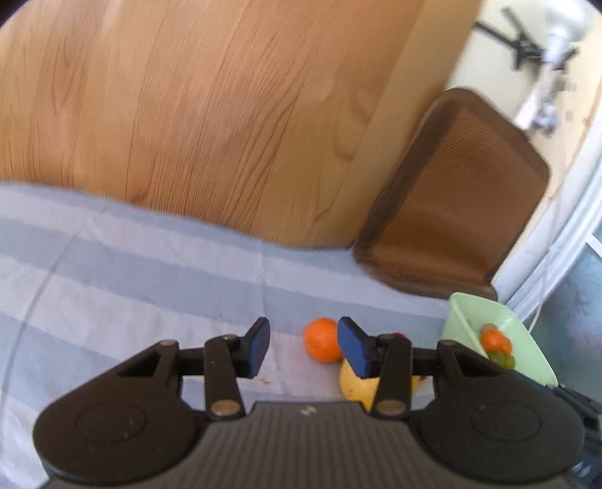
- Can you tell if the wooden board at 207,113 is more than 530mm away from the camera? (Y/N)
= N
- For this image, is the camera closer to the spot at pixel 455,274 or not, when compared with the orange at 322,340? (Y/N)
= N
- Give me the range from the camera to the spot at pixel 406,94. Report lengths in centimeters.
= 28.6
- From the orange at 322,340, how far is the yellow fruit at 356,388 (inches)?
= 1.9
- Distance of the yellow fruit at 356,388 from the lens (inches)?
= 7.3
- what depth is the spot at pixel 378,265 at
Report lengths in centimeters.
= 42.1
